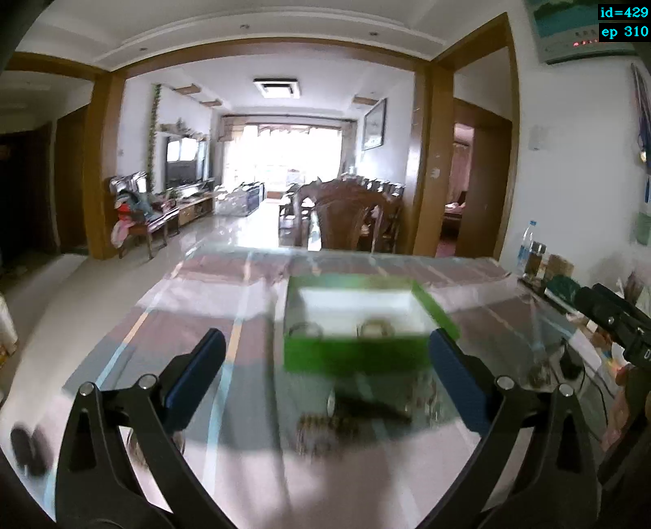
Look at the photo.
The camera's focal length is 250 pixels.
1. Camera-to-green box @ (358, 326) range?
46 centimetres
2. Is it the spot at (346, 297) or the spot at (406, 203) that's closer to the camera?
The spot at (346, 297)
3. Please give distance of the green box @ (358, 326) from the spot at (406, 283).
15 centimetres
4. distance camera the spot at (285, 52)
187 centimetres
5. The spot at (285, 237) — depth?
359 centimetres
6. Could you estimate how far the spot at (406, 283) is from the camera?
53 centimetres
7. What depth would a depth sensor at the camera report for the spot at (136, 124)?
234 centimetres
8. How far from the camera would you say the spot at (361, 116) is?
496 centimetres
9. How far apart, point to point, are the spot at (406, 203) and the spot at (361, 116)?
358 centimetres
